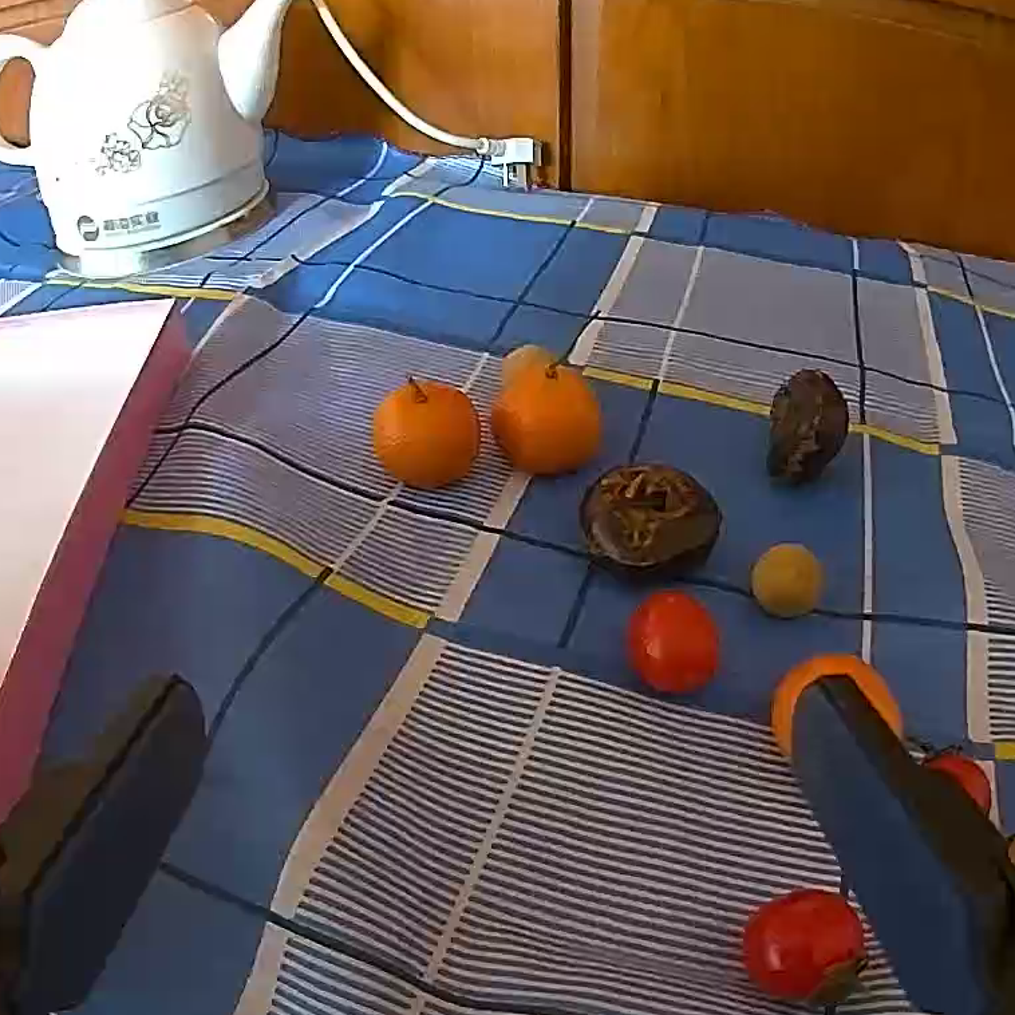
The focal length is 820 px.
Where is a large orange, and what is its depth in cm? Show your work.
Pixel: (427, 434)
Endpoints: (372, 433), (480, 433)
Size in pixels = 480 - 372 = 108 px
True size ≈ 3.8 cm
Depth = focal length × true size / size in pixels = 820 × 3.8 / 108 = 28.9 cm
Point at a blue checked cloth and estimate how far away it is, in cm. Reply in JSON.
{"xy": [419, 984], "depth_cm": 15.6}
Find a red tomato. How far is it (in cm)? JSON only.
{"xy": [806, 942], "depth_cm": 14.7}
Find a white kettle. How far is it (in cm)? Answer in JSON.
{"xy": [151, 102], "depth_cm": 40.6}
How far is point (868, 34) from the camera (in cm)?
43.6
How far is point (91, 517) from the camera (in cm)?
25.3
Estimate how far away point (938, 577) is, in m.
0.262
